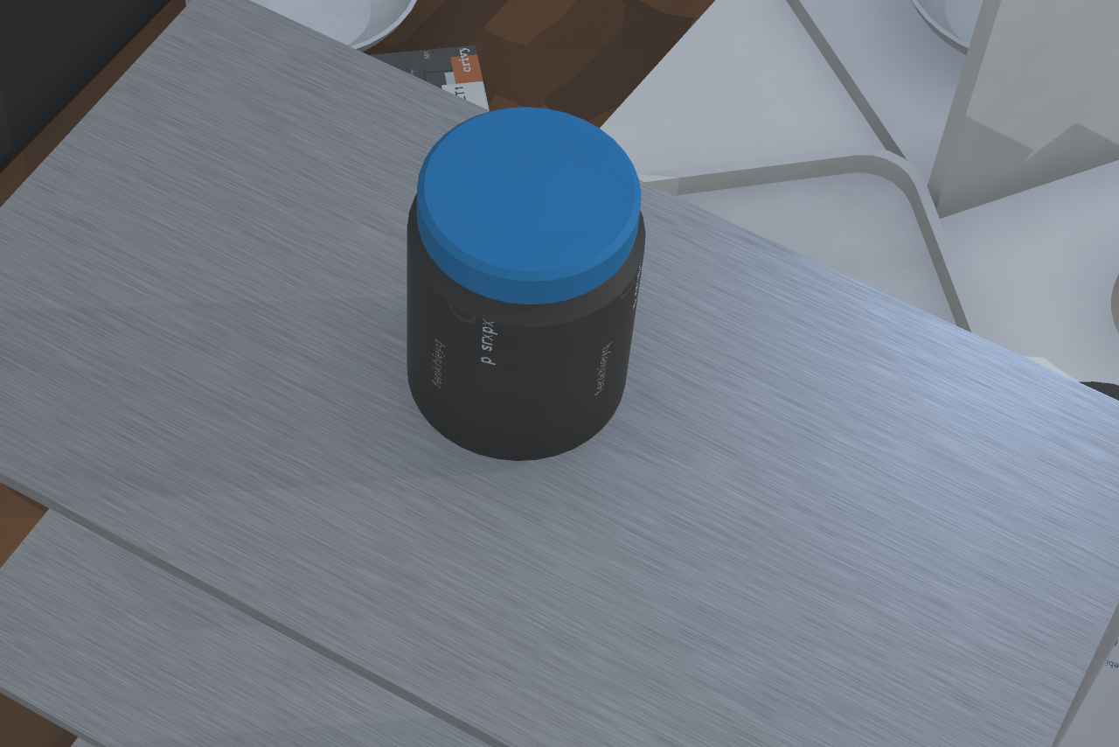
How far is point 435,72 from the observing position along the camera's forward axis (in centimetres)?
123.9

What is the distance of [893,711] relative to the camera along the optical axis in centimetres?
66.6

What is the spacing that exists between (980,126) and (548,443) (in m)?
0.56

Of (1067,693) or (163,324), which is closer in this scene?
(1067,693)

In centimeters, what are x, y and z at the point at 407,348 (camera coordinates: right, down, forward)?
(-4.8, -0.8, 70.4)

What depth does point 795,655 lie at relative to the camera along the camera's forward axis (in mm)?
675

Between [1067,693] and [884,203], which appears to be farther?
[884,203]

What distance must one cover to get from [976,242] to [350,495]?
0.63m

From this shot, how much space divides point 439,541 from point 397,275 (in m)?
0.10

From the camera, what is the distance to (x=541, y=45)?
1307 mm

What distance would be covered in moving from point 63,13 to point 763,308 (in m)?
0.61

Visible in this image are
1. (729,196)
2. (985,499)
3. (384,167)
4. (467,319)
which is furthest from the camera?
(729,196)

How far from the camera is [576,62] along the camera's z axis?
4.267ft

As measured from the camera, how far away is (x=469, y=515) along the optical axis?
0.70 meters

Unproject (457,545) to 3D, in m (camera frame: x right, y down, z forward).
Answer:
(-0.031, 0.053, 0.690)

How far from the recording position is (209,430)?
0.71 m

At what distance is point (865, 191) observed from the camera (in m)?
1.25
